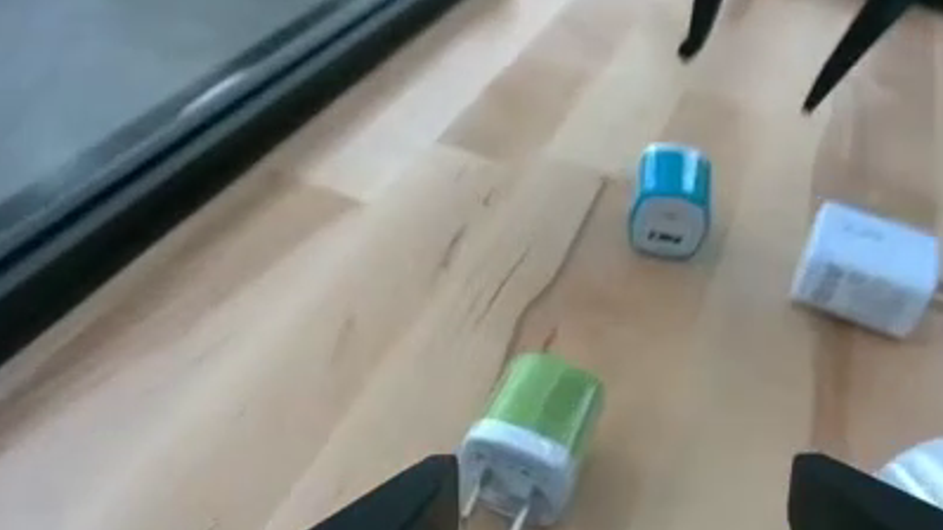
[request] Looking at the picture, what's the actual width of the blue charger seen at (667, 211)? Reply in plain English.
[reply] The breadth of the blue charger seen at (667, 211) is about 0.028 m.
[request] The blue charger seen at (667, 211) — how long is it? Reply in plain English.
[reply] The span of the blue charger seen at (667, 211) along its longest direction is 0.041 m.
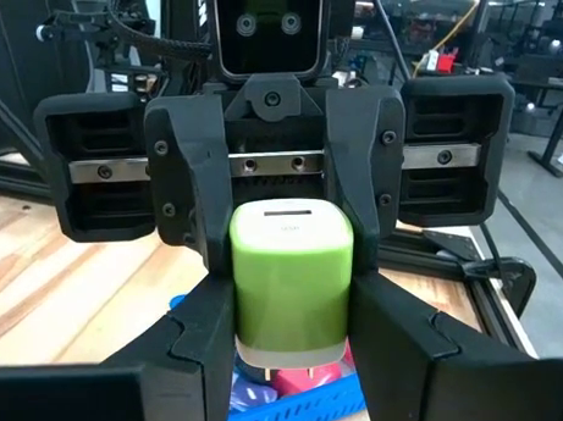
[request] Looking at the picture, what's the actual width of the green charger seen at (291, 232)? Reply in plain English.
[reply] The breadth of the green charger seen at (291, 232) is about 0.027 m.
[request] The green charger seen at (291, 232) — how long is it? Reply in plain English.
[reply] The span of the green charger seen at (291, 232) along its longest direction is 0.043 m.
